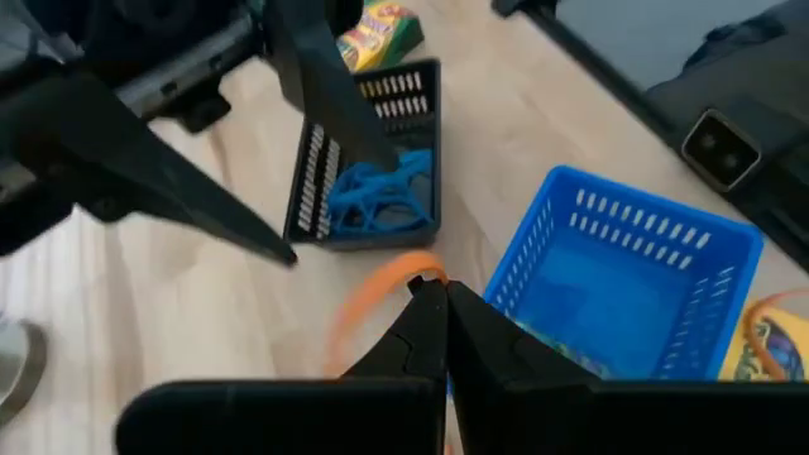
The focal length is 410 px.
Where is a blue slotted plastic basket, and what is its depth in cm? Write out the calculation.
Location: (622, 278)
Edge pixels: (593, 362), (649, 193)
Size in pixels = √((649 − 593)² + (362 − 193)²) = 178 px
True size ≈ 10.8 cm
Distance from the camera = focal length × true size ÷ size in pixels = 410 × 10.8 ÷ 178 = 24.9 cm
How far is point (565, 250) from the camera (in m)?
0.29
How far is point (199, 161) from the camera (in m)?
0.42
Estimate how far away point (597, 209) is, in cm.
26.0
